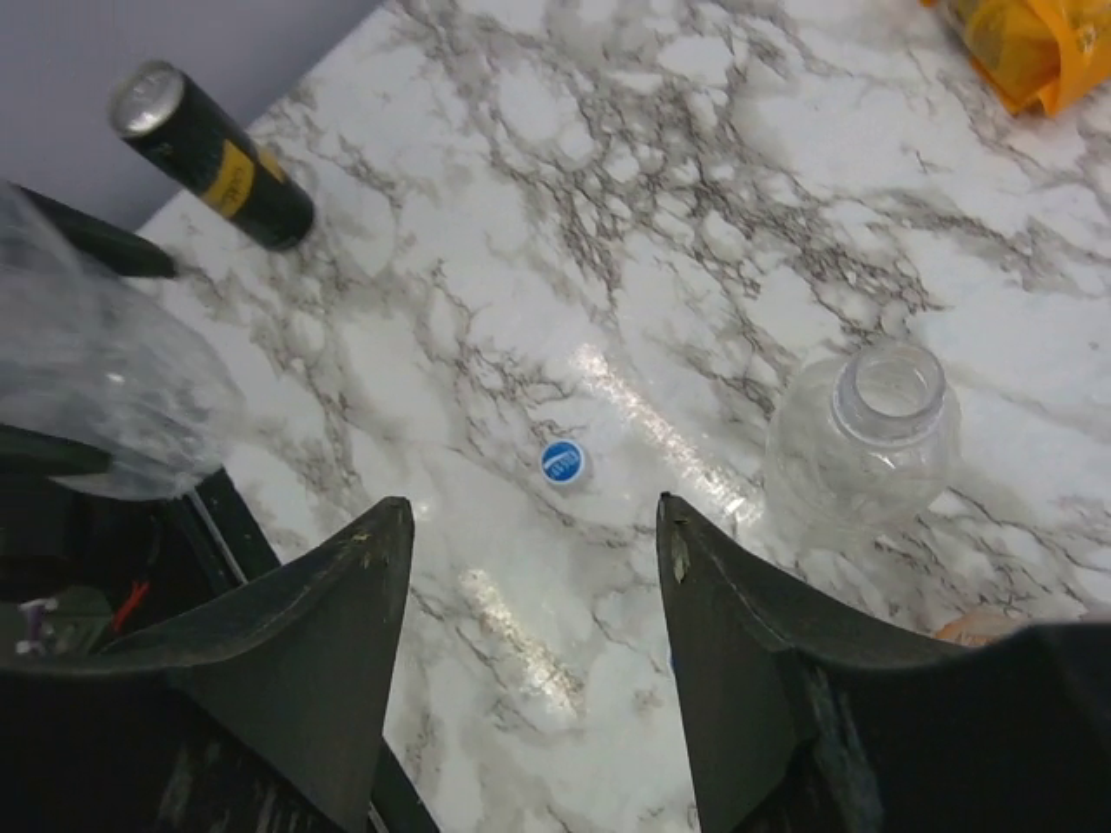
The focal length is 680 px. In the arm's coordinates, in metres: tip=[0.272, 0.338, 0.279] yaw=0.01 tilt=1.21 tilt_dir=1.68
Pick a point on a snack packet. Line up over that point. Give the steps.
Snack packet: at (1038, 51)
Where the gripper would land: (668, 595)
Offset right in the image ~ 0.229 m
Offset up in the image ~ 0.282 m
Image right, in the arm's axes = (cos(yaw), sin(yaw)) = (cos(0.01), sin(0.01)) = (1.000, 0.010)
Image up, in the arm's axes = (-sin(yaw), cos(yaw)) = (-0.010, 1.000)
Move = offset right * image right + offset up * image up = 0.229 * (1.000, 0.010) + 0.282 * (-0.010, 1.000) = (0.226, 0.284) m
Goal = tip + move = (0.272, 0.338) + (0.226, 0.284) = (0.498, 0.622) m
Distance to move = sqrt(0.226**2 + 0.284**2) = 0.363 m
Already lined up (within 0.02 m)? 0.363 >= 0.02, so no
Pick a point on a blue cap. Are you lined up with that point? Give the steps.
Blue cap: at (561, 460)
Where the gripper would land: (668, 595)
Offset right in the image ~ -0.058 m
Offset up in the image ~ 0.080 m
Image right, in the arm's axes = (cos(yaw), sin(yaw)) = (cos(0.01), sin(0.01)) = (1.000, 0.010)
Image up, in the arm's axes = (-sin(yaw), cos(yaw)) = (-0.010, 1.000)
Move = offset right * image right + offset up * image up = -0.058 * (1.000, 0.010) + 0.080 * (-0.010, 1.000) = (-0.059, 0.079) m
Goal = tip + move = (0.272, 0.338) + (-0.059, 0.079) = (0.213, 0.417) m
Distance to move = sqrt((-0.059)**2 + 0.079**2) = 0.099 m
Lined up (within 0.02 m)? 0.099 >= 0.02, so no
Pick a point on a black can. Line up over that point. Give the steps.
Black can: at (160, 111)
Where the gripper would land: (668, 595)
Offset right in the image ~ -0.266 m
Offset up in the image ~ 0.276 m
Image right, in the arm's axes = (cos(yaw), sin(yaw)) = (cos(0.01), sin(0.01)) = (1.000, 0.010)
Image up, in the arm's axes = (-sin(yaw), cos(yaw)) = (-0.010, 1.000)
Move = offset right * image right + offset up * image up = -0.266 * (1.000, 0.010) + 0.276 * (-0.010, 1.000) = (-0.269, 0.273) m
Goal = tip + move = (0.272, 0.338) + (-0.269, 0.273) = (0.003, 0.611) m
Distance to move = sqrt((-0.269)**2 + 0.273**2) = 0.383 m
Already lined up (within 0.02 m)? 0.383 >= 0.02, so no
